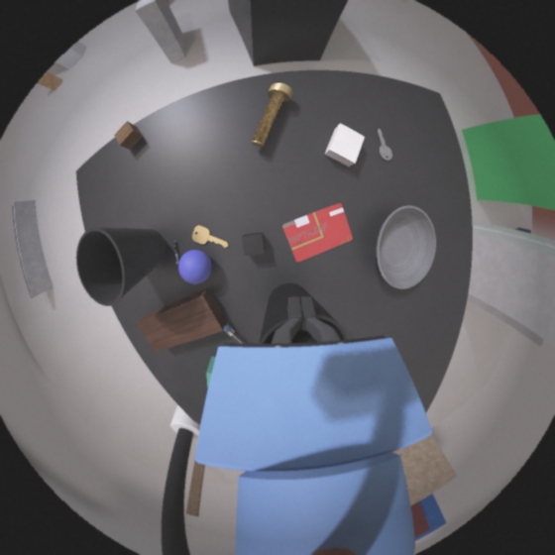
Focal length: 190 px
| the bowl at (405, 247) depth from viewpoint | 258 millimetres |
| distance from the cup at (106, 264) to the bowl at (405, 247) | 427 millimetres |
| the key at (206, 236)-the pencil at (233, 334) closer to camera | The key |
| depth of the cup at (106, 264) | 172 millimetres |
| deeper object, the point at (141, 345) vs the card at (317, 232) | The point at (141, 345) |
